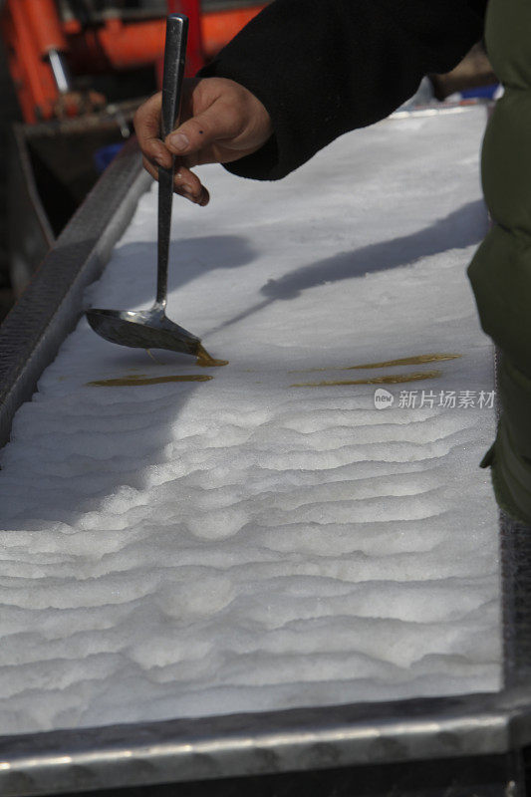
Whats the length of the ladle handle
0.26 m
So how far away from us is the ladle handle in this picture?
1.33 m
